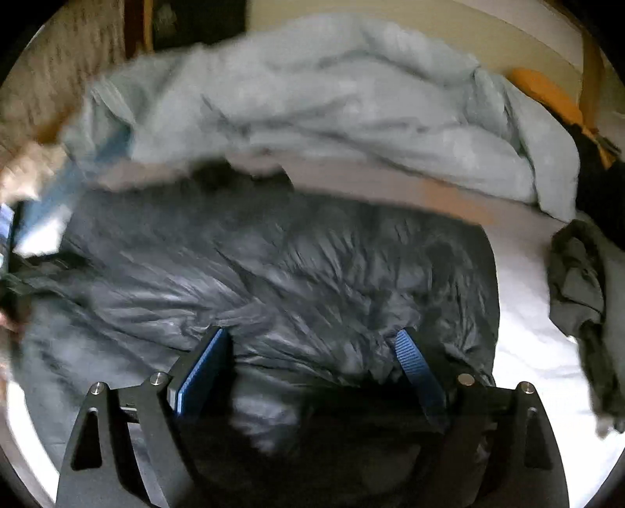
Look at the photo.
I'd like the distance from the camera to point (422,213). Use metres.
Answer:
0.178 metres
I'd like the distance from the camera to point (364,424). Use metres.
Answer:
0.087 metres
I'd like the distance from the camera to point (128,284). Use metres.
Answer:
0.134 metres
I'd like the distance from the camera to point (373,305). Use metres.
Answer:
0.126 metres
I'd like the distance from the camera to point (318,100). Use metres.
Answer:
0.312 metres
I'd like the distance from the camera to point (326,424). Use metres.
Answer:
0.089 metres
